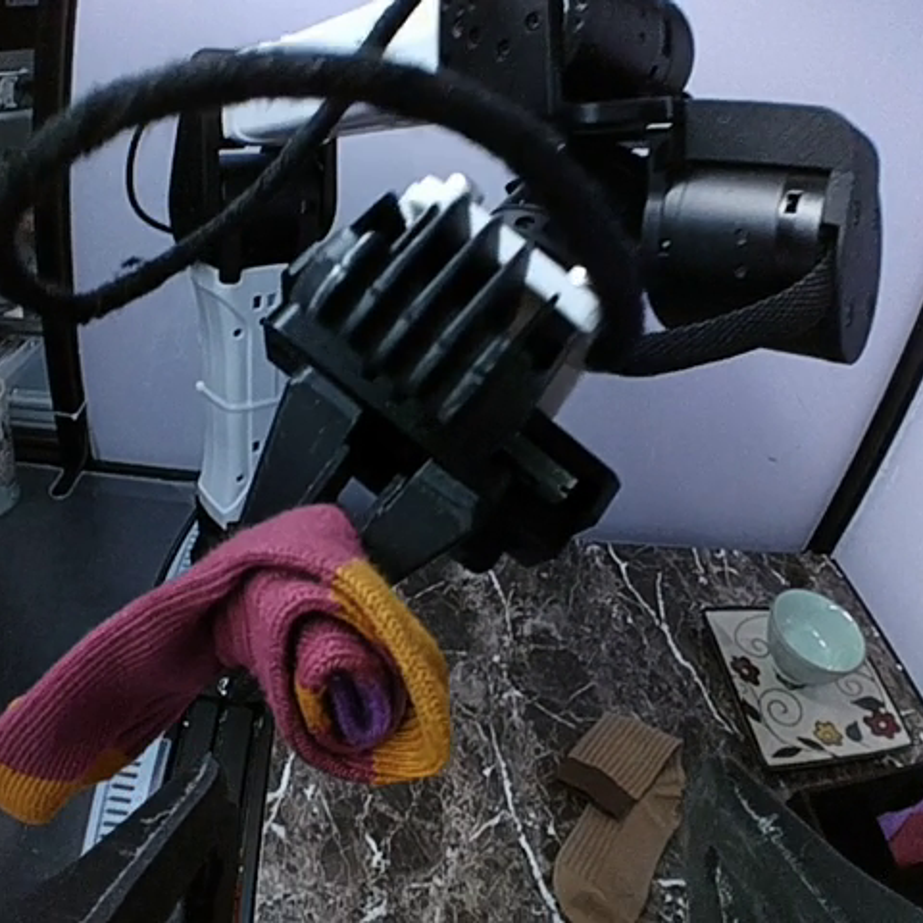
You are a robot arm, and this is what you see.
If a robot asked for the rightmost of the tan-brown sock @ (x=614, y=829) and the striped cuff @ (x=356, y=697) picked the tan-brown sock @ (x=614, y=829), did it make a mistake?
Answer: No.
A speaker who always confuses left and right asks for 'the right one' of the striped cuff @ (x=356, y=697) and the tan-brown sock @ (x=614, y=829) in this picture. Which do they actually want, the striped cuff @ (x=356, y=697) or the tan-brown sock @ (x=614, y=829)?
Answer: The striped cuff.
If this scene were split into depth-ordered layers for compositing, would the layer for the tan-brown sock @ (x=614, y=829) sit below the layer for the striped cuff @ (x=356, y=697)?
Answer: Yes.
